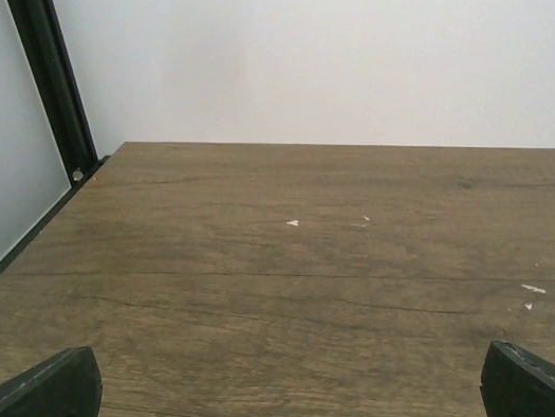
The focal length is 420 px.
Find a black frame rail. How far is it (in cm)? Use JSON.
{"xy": [56, 89], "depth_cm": 44.4}
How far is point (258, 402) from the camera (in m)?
0.22
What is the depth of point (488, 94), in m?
0.45
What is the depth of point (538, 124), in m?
0.46
